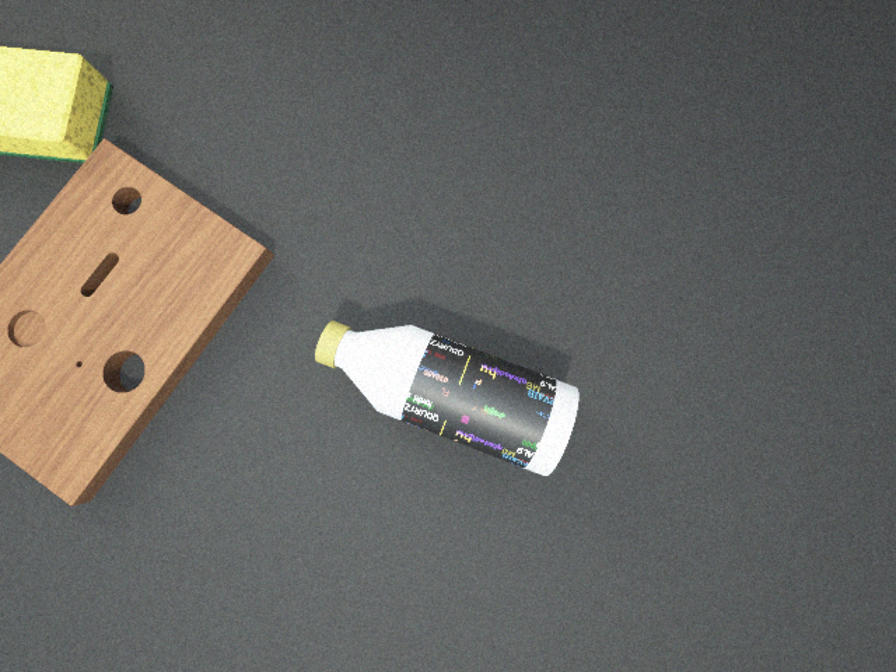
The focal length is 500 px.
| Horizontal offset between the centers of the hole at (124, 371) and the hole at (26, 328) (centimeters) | 7.8 centimetres |
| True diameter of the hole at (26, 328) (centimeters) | 2.7 centimetres |
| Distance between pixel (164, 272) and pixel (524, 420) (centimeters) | 27.6 centimetres |
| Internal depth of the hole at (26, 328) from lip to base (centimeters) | 0.5 centimetres |
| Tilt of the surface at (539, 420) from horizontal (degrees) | 1° |
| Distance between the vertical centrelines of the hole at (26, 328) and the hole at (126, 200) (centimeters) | 11.4 centimetres |
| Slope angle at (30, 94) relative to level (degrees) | 0° |
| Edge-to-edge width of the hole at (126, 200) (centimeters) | 2.2 centimetres |
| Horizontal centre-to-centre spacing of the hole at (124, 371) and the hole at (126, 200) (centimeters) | 12.6 centimetres |
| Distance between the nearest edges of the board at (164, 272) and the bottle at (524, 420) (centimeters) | 7.7 centimetres |
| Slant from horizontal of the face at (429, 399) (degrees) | 22° |
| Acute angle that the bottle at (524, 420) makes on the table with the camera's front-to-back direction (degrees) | 68° |
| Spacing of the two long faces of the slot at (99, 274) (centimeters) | 1.0 centimetres |
